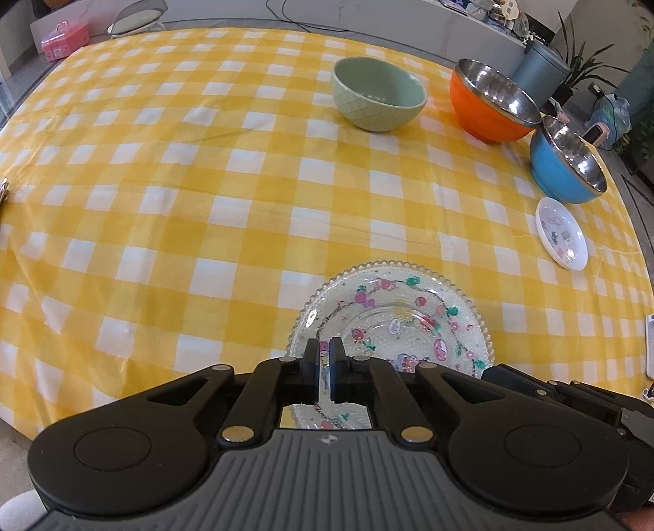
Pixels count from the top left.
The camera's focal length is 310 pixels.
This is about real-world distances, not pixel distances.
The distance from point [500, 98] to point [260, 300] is 15.4 inches.
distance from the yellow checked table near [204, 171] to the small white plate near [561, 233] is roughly 15.7 inches
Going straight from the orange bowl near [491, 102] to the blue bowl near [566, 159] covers 4.4 inches.
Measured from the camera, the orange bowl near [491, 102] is 10.1 inches away.
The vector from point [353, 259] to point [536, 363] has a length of 7.7 inches.
